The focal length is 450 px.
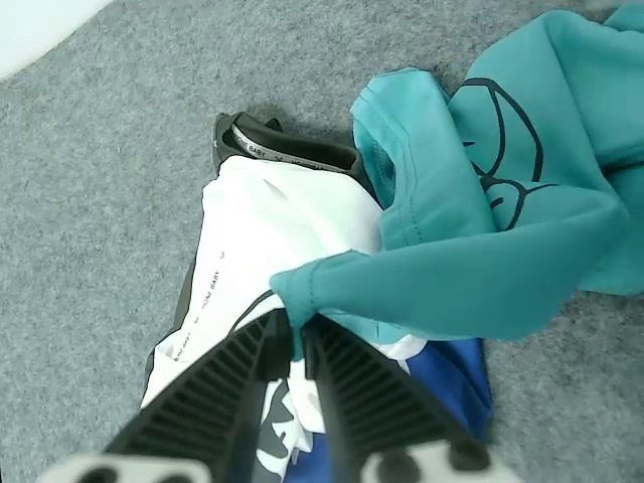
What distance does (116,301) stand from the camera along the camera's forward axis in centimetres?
36.6

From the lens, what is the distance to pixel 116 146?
0.38 metres

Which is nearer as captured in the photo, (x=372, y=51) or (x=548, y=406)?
(x=548, y=406)

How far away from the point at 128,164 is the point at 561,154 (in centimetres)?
31.8

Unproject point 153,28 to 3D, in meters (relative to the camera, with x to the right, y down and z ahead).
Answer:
(-0.138, -0.177, 0.378)

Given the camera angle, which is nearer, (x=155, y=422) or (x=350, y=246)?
(x=155, y=422)

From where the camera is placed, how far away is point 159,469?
71 mm

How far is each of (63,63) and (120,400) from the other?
30.6 cm

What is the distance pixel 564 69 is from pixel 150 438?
219 mm

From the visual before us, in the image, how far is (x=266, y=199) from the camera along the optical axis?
0.23 m

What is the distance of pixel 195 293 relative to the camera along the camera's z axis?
0.29m

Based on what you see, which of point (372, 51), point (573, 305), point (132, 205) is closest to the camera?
point (573, 305)

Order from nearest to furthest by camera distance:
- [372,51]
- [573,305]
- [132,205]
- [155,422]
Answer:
[155,422]
[573,305]
[372,51]
[132,205]

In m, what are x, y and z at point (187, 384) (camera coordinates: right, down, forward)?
(-0.028, 0.030, 0.097)

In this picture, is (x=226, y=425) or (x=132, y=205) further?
(x=132, y=205)

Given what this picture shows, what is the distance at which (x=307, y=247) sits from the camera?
0.683ft

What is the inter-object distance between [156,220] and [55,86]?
7.23 inches

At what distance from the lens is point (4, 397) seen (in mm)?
410

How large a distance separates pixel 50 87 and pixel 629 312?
48.5 cm

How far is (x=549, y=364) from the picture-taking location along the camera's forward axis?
9.52 inches

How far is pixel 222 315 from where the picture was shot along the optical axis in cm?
26.2

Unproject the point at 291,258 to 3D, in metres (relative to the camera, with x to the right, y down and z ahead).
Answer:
(-0.014, 0.007, 0.211)
